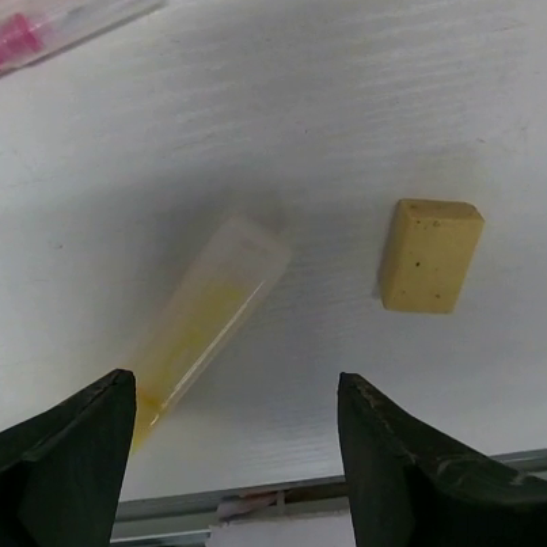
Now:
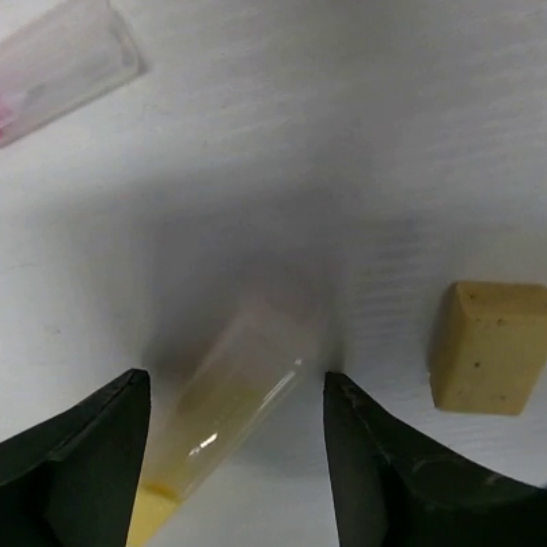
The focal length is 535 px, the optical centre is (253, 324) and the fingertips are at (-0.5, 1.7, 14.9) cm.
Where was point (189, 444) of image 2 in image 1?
[175, 351]
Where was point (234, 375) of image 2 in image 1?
[219, 277]
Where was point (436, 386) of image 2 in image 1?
[384, 286]
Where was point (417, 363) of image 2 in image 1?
[369, 272]
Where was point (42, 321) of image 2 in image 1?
[47, 235]
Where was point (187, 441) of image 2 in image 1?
[174, 348]
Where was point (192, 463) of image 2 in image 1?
[175, 370]
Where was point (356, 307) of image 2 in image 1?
[321, 220]
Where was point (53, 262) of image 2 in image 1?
[64, 177]
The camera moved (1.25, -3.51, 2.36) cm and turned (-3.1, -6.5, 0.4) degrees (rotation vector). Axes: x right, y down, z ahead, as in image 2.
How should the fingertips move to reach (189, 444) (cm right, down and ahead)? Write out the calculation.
Same point in image 1: (175, 351)
Lens distortion: small
Corrected for the turn = (175, 351) rotated by (3.1, 6.5, -0.4) degrees = (236, 322)
Parallax in y = 322 - 444 = -122 px
Pixels from centre = 322 - 324 = -2 px
Depth = (focal length * move down - pixels from centre * move ahead) / parallax = (535 * (-3.51) - (-2) * 2.36) / (-122) = (-1877.85 - (-4.72)) / (-122) = -1873.13 / (-122) = 15.4 cm
Right of the camera = (x - centre x) * depth / focal length = (189 - 253) * 15.4 / 535 = -1.8 cm
Down from the camera = (y - centre y) * depth / focal length = (444 - 324) * 15.4 / 535 = 3.5 cm
Offset = (right, down, depth) - fingertips = (-1.8, 3.5, 15.4) - (-0.5, 1.7, 14.9) = (-1.3, 1.8, 0.5) cm
Between the fingers? maybe
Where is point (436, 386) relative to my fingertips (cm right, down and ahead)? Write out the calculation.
Same point in image 1: (384, 286)
Lens distortion: small
Corrected for the turn = (384, 286) rotated by (3.1, 6.5, -0.4) degrees = (451, 254)
Parallax in y = 254 - 386 = -132 px
Pixels from centre = 254 - 324 = -70 px
Depth = (focal length * move down - pixels from centre * move ahead) / parallax = (535 * (-3.51) - (-70) * 2.36) / (-132) = (-1877.85 - (-165.2)) / (-132) = -1712.65 / (-132) = 13.0 cm
Right of the camera = (x - centre x) * depth / focal length = (436 - 253) * 13.0 / 535 = 4.4 cm
Down from the camera = (y - centre y) * depth / focal length = (386 - 324) * 13.0 / 535 = 1.5 cm
Offset = (right, down, depth) - fingertips = (4.4, 1.5, 13.0) - (-0.5, 1.7, 14.9) = (4.9, -0.2, -1.9) cm
Between the fingers? no
